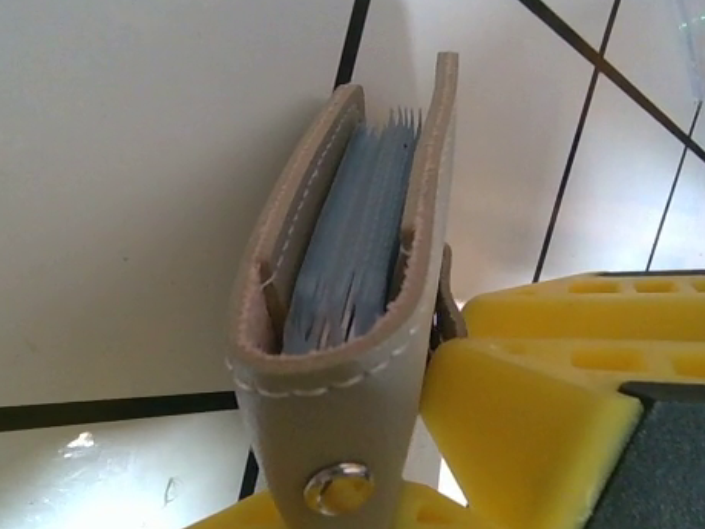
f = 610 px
Of the pair the closed card holder at <344, 387> and the point at <612, 440>, the one farther out is the point at <612, 440>.
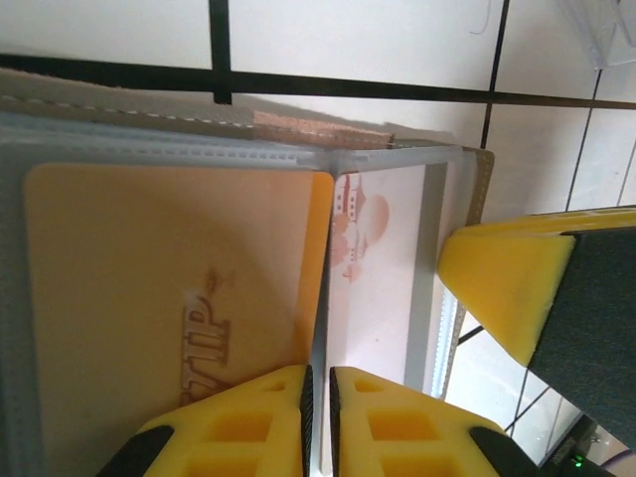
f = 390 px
Of the pair the tan card at <170, 298> and the pale printed card at <383, 288>, the one farther out is the pale printed card.
